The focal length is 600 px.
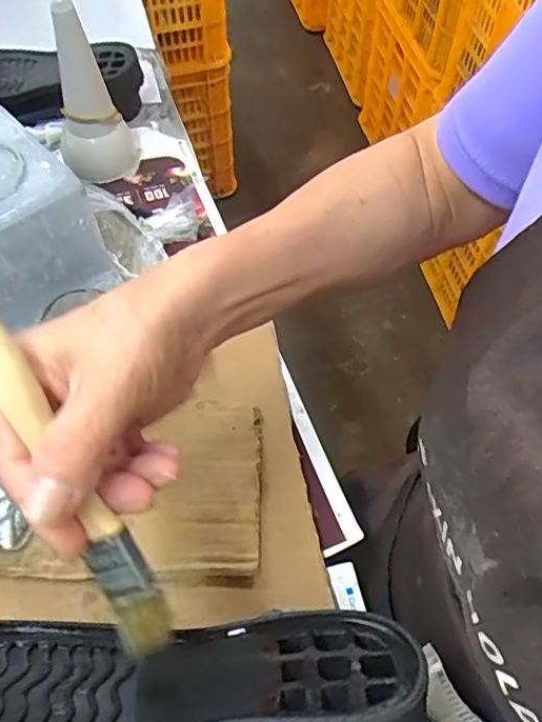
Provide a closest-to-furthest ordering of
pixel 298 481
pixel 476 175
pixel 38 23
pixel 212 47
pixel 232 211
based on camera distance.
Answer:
1. pixel 476 175
2. pixel 298 481
3. pixel 38 23
4. pixel 212 47
5. pixel 232 211

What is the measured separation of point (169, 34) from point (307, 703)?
1323mm

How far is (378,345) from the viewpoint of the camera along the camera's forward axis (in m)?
1.403

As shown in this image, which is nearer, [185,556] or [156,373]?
[156,373]

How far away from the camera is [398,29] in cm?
147.7

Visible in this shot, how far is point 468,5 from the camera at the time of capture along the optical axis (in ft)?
3.674

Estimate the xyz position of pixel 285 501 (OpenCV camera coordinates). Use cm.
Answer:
(0.9, 9.2, 39.0)

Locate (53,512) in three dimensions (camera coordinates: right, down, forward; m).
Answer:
(-0.074, 0.051, 0.201)

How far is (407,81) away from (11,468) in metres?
1.529

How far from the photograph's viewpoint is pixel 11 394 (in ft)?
0.694

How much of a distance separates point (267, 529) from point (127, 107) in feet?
1.525

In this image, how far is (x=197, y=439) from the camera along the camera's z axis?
0.411 metres

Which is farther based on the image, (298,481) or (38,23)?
(38,23)

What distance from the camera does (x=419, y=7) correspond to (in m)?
1.369

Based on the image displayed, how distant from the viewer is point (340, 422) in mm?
1349

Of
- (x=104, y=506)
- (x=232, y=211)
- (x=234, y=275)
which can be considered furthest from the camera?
(x=232, y=211)

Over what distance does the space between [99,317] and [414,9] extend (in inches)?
57.40

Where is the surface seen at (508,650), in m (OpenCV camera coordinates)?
(0.081, 0.099, 0.203)

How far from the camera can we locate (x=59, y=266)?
39.3 cm

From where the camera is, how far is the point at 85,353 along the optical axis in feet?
0.739

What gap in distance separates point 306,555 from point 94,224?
25.1 cm

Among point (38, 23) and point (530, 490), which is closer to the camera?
point (530, 490)

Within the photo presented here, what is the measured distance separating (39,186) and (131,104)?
30.7cm
